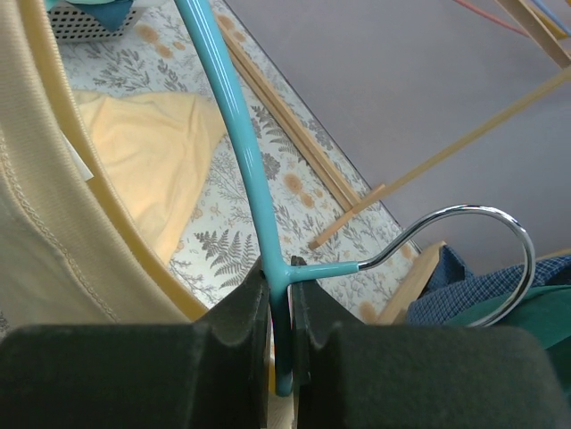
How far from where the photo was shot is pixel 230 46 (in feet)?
2.23

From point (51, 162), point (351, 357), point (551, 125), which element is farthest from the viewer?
point (551, 125)

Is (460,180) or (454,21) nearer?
(454,21)

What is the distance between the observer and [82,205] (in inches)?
4.13

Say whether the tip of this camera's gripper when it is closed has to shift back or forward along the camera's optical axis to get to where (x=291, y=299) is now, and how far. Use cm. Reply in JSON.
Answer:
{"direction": "back", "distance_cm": 5.3}

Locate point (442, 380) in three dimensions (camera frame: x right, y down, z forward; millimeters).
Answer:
(14, 14, 31)

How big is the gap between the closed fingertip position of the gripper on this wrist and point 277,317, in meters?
0.04

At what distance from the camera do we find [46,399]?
3.0 centimetres

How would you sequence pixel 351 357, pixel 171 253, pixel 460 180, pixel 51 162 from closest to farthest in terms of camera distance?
1. pixel 351 357
2. pixel 51 162
3. pixel 171 253
4. pixel 460 180

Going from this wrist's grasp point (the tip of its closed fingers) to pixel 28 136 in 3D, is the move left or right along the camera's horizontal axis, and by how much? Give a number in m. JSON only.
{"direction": "left", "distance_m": 0.070}

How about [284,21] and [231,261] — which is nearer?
[231,261]

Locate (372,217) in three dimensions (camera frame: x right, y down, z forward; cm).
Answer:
(17.9, -0.2, 72.6)

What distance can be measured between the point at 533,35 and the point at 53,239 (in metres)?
0.49

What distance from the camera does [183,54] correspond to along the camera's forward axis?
621 mm

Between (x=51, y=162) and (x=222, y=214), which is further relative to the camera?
(x=222, y=214)

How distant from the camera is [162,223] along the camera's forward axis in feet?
1.50

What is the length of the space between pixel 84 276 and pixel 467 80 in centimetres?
66.9

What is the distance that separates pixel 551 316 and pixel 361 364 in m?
0.32

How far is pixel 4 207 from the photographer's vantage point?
0.10 meters

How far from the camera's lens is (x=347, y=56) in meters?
0.70

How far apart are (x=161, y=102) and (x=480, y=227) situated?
0.63 m

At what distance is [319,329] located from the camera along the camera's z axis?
0.07 m

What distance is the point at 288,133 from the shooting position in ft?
2.24

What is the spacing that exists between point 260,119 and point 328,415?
0.66 m

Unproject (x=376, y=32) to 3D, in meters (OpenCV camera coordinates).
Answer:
(0.168, -0.346, 0.649)

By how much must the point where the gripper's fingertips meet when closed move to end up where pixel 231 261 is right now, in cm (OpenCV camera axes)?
(-7.6, 4.2, 35.1)

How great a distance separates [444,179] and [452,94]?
162 millimetres
